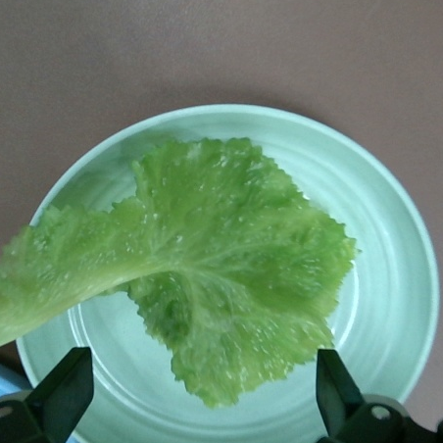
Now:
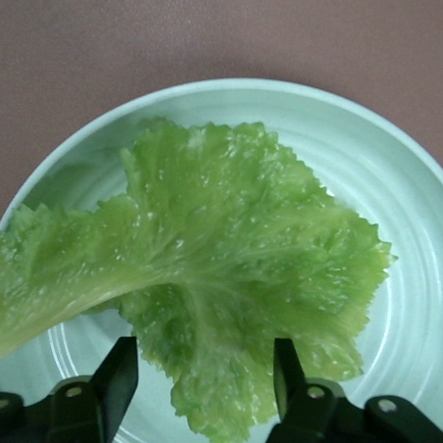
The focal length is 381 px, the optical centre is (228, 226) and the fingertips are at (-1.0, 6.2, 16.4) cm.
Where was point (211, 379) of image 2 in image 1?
[204, 350]
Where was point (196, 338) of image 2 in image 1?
[192, 317]
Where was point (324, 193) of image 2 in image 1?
[301, 197]
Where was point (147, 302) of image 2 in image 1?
[151, 286]
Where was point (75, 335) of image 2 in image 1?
[90, 313]
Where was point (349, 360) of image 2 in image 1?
[322, 335]
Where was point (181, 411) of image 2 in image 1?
[180, 376]
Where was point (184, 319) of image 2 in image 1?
[183, 301]
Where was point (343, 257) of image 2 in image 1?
[316, 250]
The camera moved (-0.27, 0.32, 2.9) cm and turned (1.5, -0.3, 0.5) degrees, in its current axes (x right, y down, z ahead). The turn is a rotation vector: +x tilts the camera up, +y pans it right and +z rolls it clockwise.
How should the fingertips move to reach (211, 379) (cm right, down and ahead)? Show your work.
Same point in image 1: (204, 350)
Lens distortion: small
With the camera's turn undone = (204, 350) rotated by (-1.5, 0.3, -0.5) degrees = (207, 361)
Parallax in y = 361 - 379 = -18 px
Pixels from centre = 361 - 226 = 135 px
Depth = (focal length * move down - pixels from centre * move ahead) / parallax = (381 * 0.32 - 135 * 2.9) / (-18) = (121.92 - 391.5) / (-18) = -269.58 / (-18) = 15.0 cm
Right of the camera = (x - centre x) * depth / focal length = (211 - 228) * 15.0 / 381 = -0.7 cm
Down from the camera = (y - centre y) * depth / focal length = (379 - 226) * 15.0 / 381 = 6.0 cm
Offset = (right, down, depth) - fingertips = (-0.7, 6.0, 15.0) - (-1.0, 6.2, 16.4) = (0.3, -0.2, -1.4) cm
Would the fingertips close on that exact spot? yes
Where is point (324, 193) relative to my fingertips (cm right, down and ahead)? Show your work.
Same point in image 1: (301, 197)
Lens distortion: small
With the camera's turn undone = (301, 197) rotated by (-1.5, 0.3, -0.5) degrees = (303, 206)
Parallax in x = 303 - 324 = -21 px
Pixels from centre = 303 - 228 = 75 px
Depth = (focal length * move right - pixels from centre * move ahead) / parallax = (381 * (-0.27) - 75 * 2.9) / (-21) = (-102.87 - 217.5) / (-21) = -320.37 / (-21) = 15.3 cm
Right of the camera = (x - centre x) * depth / focal length = (324 - 228) * 15.3 / 381 = 3.9 cm
Down from the camera = (y - centre y) * depth / focal length = (193 - 226) * 15.3 / 381 = -1.3 cm
Offset = (right, down, depth) - fingertips = (3.9, -1.3, 15.3) - (-1.0, 6.2, 16.4) = (4.9, -7.5, -1.1) cm
Would the fingertips close on that exact spot? no
